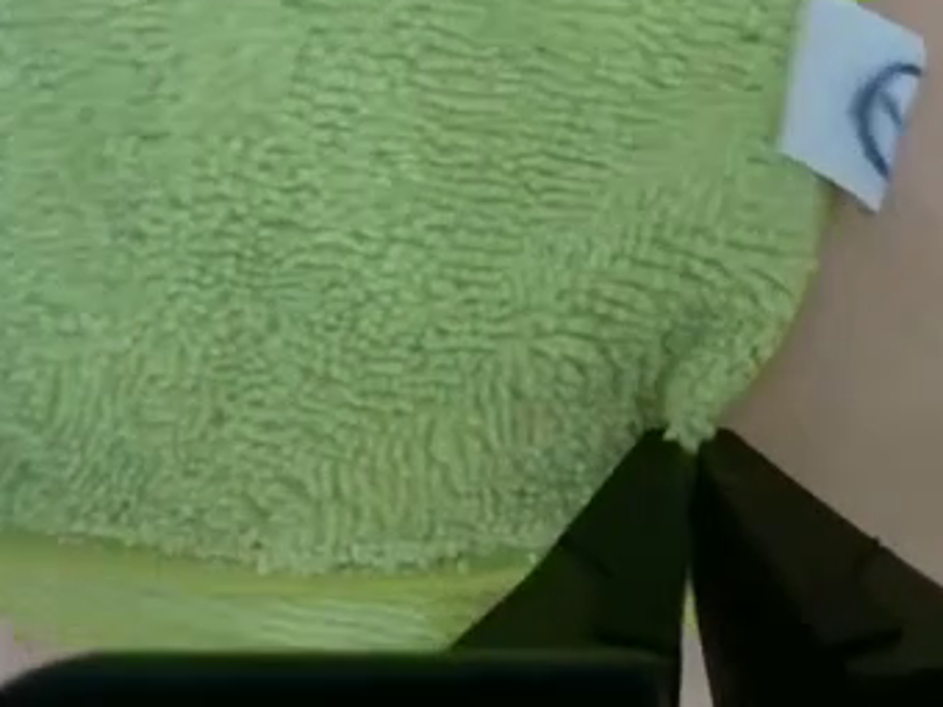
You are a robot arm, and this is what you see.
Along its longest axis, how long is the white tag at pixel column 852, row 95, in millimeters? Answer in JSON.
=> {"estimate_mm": 18}
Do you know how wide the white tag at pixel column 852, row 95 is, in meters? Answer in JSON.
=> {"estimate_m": 0.013}
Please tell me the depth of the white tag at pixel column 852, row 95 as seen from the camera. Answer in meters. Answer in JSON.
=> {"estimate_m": 0.096}
